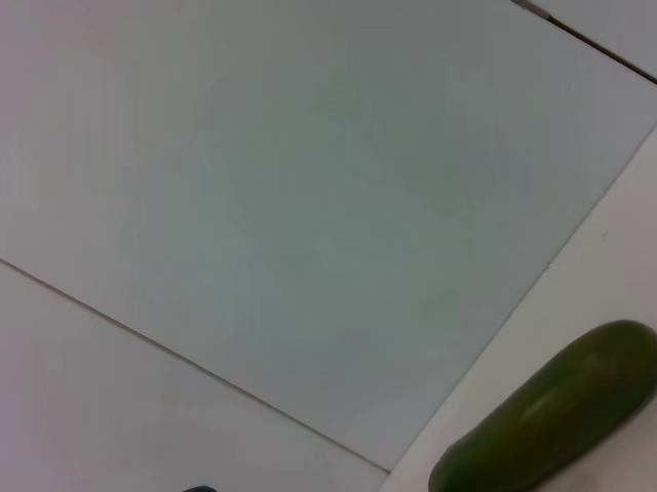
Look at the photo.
the spot at 10,107 behind the spot at 516,414 (depth): 16.3 cm.
the spot at 43,461 behind the spot at 261,155 (depth): 13.7 cm.
the spot at 435,388 behind the spot at 240,29 (depth): 8.1 cm.
